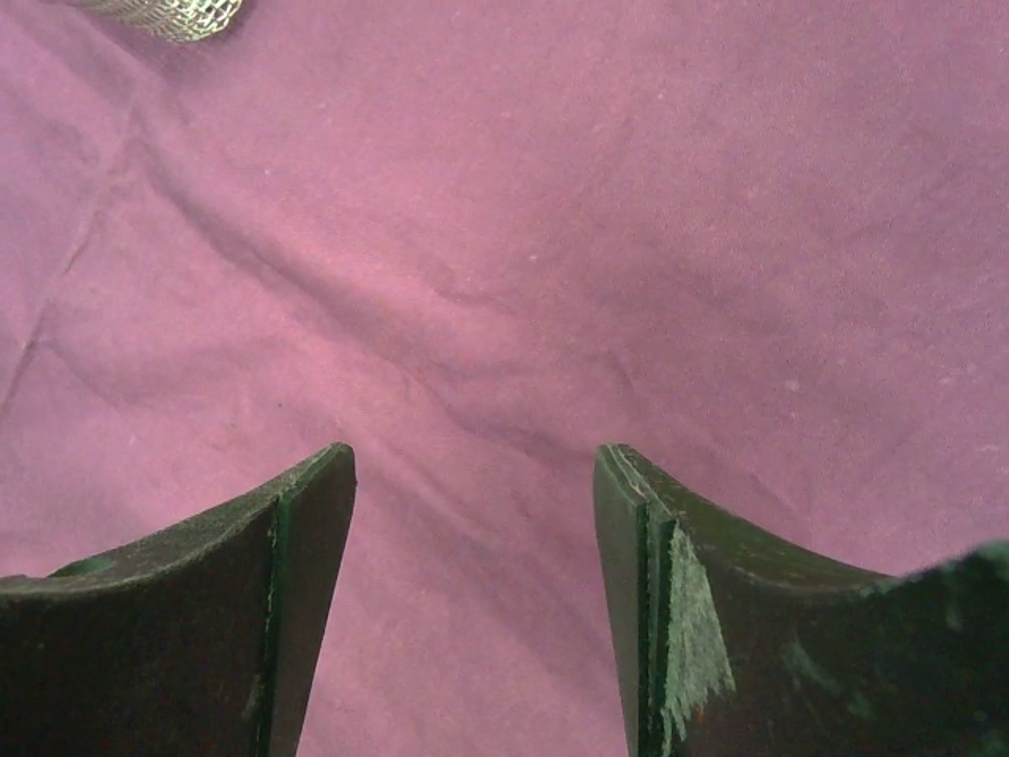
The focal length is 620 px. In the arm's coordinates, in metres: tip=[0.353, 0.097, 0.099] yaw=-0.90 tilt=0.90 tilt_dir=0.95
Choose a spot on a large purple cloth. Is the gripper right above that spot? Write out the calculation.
Large purple cloth: at (475, 243)
Where the gripper would land: (548, 424)
Gap right in the image ≈ -0.027 m
Gap up in the image ≈ 0.066 m
Image right, in the arm's axes = (cos(yaw), sin(yaw)) = (cos(-0.90), sin(-0.90)) = (0.622, -0.783)
Image up, in the arm's axes = (-sin(yaw), cos(yaw)) = (0.783, 0.622)
Move = gap right * image right + gap up * image up = -0.027 * (0.622, -0.783) + 0.066 * (0.783, 0.622) = (0.035, 0.062) m
New position = tip + move = (0.353, 0.097) + (0.035, 0.062) = (0.388, 0.159) m
Distance to move = sqrt(0.035^2 + 0.062^2) = 0.071 m
Lined up (within 0.02 m)? 0.071 >= 0.02, so no
